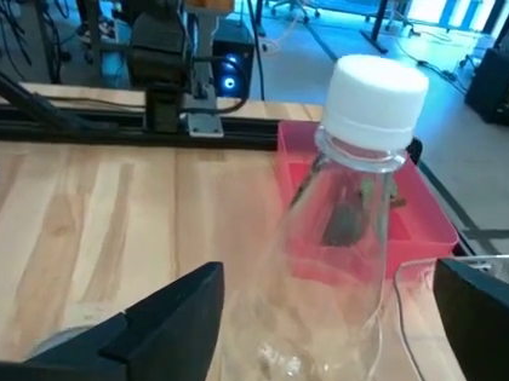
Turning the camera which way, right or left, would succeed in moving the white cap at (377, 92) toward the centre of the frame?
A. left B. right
B.

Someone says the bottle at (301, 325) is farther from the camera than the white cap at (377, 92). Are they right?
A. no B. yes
B.

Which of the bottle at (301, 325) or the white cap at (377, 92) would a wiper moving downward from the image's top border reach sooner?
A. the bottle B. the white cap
B.

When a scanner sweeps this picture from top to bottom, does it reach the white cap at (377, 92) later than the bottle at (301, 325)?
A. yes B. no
B.

